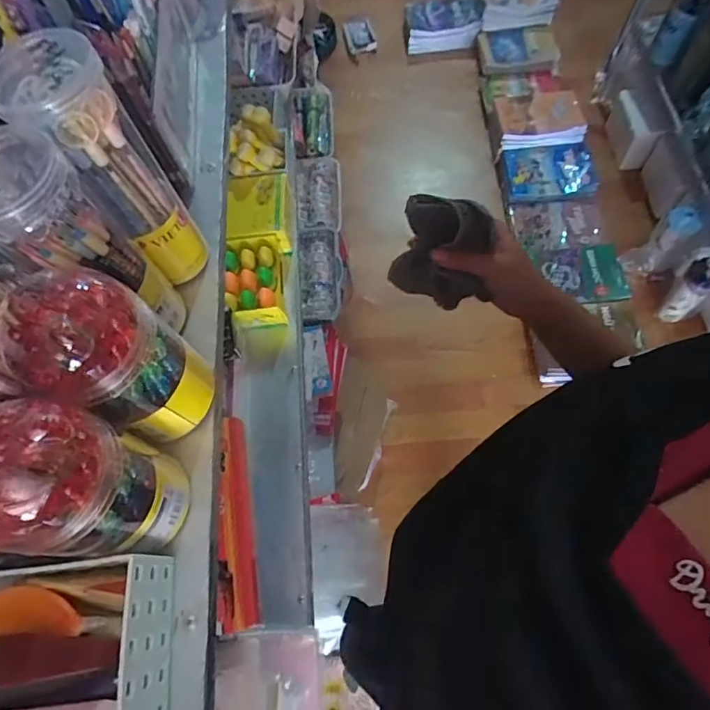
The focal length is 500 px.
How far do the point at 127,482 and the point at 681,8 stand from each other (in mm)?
1654

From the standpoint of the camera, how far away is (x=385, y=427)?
1.366 m

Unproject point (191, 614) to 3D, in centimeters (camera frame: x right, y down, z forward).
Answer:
(-11.0, 17.4, 33.5)

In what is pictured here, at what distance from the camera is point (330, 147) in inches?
55.00

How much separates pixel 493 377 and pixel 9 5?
4.264 ft

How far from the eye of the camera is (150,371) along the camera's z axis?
0.320 metres

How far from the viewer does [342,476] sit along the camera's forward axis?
118.8cm

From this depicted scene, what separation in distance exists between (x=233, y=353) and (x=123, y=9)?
441 mm

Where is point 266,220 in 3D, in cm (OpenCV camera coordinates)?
(-14.7, -22.5, 84.6)

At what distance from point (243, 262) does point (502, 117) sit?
137.3 cm

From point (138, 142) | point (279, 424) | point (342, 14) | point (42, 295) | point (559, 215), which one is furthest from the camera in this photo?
point (342, 14)

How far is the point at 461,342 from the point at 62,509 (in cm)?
132.9

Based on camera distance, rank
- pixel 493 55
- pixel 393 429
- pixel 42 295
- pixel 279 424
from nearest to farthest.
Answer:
pixel 42 295, pixel 279 424, pixel 393 429, pixel 493 55

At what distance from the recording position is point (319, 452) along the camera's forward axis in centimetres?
113.3

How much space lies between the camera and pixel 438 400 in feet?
4.690

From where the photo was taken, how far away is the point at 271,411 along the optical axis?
775 mm

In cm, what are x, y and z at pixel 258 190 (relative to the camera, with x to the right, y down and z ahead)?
(-16.9, -28.9, 89.1)

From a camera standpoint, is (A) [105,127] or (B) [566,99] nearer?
(A) [105,127]

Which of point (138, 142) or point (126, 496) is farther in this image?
point (138, 142)

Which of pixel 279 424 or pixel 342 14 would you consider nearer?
pixel 279 424

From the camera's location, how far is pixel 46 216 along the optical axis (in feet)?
0.953

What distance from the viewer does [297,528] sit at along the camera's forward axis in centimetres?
71.5

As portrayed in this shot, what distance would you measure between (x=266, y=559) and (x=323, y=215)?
89.8 centimetres
